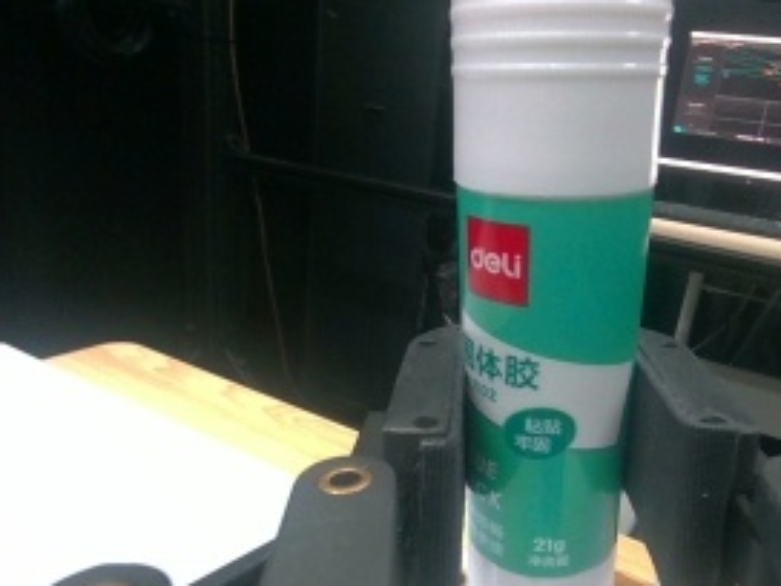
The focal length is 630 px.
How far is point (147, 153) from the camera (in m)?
1.197
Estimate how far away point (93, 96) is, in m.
1.088
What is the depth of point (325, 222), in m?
1.304
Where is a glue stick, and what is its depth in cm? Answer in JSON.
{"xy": [552, 326], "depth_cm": 8.1}
